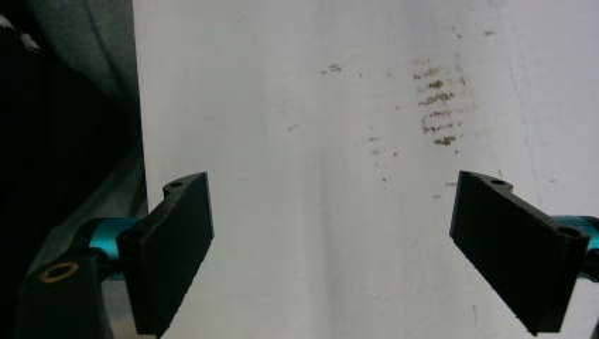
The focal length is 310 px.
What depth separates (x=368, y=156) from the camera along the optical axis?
0.786 ft

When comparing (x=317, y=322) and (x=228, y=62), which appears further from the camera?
(x=228, y=62)

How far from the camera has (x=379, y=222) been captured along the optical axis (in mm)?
234

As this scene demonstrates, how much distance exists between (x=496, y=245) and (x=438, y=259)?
0.539 feet

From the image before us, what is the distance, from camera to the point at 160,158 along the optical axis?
9.74 inches

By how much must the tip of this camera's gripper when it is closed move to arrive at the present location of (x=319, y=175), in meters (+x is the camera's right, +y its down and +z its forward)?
(0.007, -0.001, 0.127)

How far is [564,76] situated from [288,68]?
216 mm

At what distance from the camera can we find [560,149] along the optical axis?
23.3 cm

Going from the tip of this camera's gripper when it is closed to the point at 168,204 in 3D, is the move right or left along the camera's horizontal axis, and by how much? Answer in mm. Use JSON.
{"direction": "left", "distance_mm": 43}

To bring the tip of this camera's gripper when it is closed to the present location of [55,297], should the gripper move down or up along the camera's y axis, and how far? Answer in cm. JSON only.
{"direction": "down", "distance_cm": 1.6}

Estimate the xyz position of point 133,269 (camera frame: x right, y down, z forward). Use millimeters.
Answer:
(-35, 21, 65)

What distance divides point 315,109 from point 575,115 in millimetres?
200

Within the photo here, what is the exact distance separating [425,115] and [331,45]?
0.094 metres

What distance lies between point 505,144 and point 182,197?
0.802 feet

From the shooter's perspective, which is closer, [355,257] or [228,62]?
[355,257]

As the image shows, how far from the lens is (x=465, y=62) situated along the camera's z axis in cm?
24.3

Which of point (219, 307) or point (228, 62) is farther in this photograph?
point (228, 62)

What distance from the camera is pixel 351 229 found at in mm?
234

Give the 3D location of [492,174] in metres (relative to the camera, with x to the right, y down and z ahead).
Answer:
(0.148, 0.004, 0.234)

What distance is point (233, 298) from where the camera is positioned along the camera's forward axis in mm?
232

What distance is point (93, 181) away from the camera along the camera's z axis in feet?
1.121

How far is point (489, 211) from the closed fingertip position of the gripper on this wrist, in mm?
52

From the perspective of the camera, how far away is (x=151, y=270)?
0.067m

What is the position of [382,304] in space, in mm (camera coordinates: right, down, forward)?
(62, 101, 227)

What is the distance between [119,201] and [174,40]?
7.94 inches
